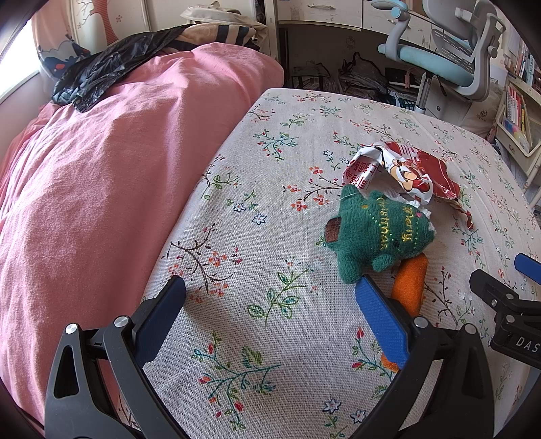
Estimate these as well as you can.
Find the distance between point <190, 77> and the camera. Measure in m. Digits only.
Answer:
0.248
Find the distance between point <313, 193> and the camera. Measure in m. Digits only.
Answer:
0.155
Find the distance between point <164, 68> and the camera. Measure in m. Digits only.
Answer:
0.309
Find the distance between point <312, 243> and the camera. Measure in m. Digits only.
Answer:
0.129
